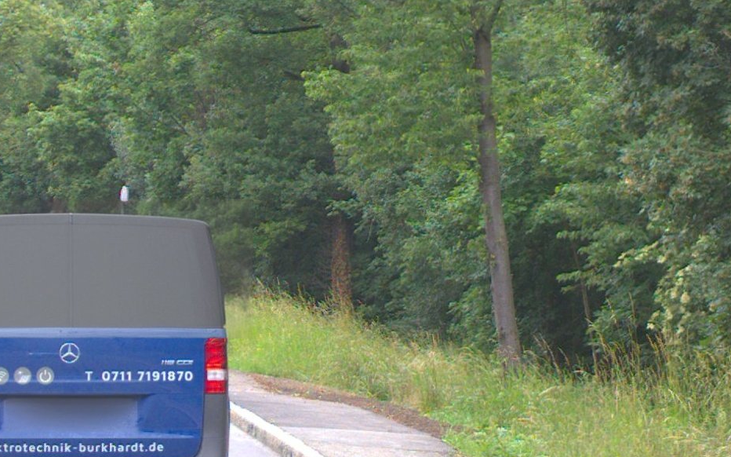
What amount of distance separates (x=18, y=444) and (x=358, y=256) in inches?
2121

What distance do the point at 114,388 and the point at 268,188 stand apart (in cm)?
5382

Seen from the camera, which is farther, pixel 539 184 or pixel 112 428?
pixel 539 184

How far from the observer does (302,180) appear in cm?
6714

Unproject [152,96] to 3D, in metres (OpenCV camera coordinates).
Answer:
(-6.01, -3.72, 75.80)

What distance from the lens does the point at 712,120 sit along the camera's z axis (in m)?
21.7

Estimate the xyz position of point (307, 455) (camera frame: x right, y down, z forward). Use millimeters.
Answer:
(-465, 1784, 21291)

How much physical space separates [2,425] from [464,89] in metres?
23.1

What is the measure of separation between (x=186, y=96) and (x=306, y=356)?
1423 inches

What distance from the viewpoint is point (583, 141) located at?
4338 centimetres

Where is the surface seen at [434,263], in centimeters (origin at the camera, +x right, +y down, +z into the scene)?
(144, 71, 5552)

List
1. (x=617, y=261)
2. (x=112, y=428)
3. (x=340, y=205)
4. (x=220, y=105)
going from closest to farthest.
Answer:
(x=112, y=428)
(x=617, y=261)
(x=340, y=205)
(x=220, y=105)

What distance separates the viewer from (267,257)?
6813 centimetres

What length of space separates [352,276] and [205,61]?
21.6ft

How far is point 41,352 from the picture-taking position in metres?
14.3

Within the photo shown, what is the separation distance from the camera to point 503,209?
153 ft

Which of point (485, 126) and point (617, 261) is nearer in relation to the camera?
point (485, 126)

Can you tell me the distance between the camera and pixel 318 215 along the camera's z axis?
66374 mm

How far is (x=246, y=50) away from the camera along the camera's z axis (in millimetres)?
69236

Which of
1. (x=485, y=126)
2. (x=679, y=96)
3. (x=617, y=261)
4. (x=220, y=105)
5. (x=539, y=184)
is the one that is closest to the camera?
(x=679, y=96)

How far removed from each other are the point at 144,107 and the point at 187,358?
2419 inches

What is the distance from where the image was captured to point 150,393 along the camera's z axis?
1442 cm

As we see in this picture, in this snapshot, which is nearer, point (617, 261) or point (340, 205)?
point (617, 261)
